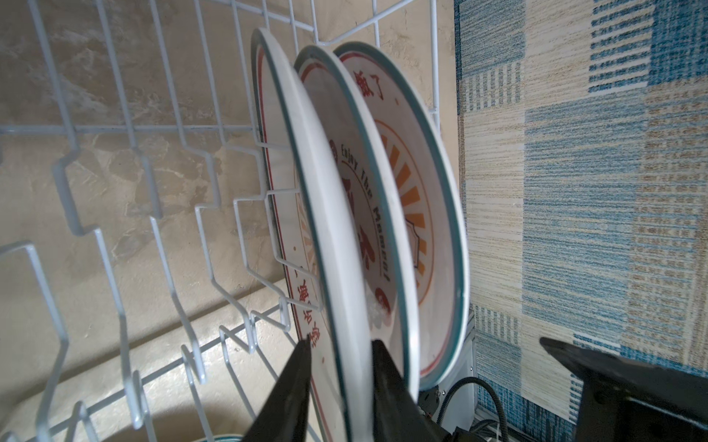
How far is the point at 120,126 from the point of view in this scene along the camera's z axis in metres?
0.16

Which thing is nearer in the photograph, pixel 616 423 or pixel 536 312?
pixel 616 423

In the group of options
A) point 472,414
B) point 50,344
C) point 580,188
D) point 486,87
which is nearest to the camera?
point 50,344

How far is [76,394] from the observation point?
15.5cm

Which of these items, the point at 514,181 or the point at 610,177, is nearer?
the point at 610,177

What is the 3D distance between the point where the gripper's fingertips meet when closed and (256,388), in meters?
0.20

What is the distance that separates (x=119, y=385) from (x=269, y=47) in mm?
225

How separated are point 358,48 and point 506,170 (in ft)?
1.72

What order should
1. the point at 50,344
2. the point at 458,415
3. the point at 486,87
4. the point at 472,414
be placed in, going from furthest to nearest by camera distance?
1. the point at 472,414
2. the point at 458,415
3. the point at 486,87
4. the point at 50,344

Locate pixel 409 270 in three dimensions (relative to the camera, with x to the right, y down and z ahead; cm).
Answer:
(1.8, 1.4, 6.6)

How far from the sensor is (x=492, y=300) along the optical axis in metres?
0.59

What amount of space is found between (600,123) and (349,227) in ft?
1.80

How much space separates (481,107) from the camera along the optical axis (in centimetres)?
51.0

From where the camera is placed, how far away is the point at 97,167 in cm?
15.4

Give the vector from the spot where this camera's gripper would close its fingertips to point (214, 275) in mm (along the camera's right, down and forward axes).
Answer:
(-103, -3, 111)

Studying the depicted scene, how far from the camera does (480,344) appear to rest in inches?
25.08

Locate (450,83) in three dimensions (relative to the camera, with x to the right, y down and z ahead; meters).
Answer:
(0.204, -0.227, 0.458)

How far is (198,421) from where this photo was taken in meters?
0.20

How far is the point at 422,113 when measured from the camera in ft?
0.26

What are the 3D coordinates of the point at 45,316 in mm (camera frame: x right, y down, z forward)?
(-172, 57, 145)

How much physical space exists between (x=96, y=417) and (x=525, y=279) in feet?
2.17

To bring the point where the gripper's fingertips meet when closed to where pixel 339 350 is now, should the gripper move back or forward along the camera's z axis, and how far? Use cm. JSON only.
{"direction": "back", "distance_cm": 3.5}

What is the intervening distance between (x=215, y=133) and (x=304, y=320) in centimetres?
15.9

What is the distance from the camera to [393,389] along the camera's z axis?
6.5cm

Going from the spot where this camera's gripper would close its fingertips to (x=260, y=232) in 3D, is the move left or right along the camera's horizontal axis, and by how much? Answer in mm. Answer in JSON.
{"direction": "left", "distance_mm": 73}

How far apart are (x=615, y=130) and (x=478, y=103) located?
0.21 m

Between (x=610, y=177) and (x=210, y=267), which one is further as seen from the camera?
(x=610, y=177)
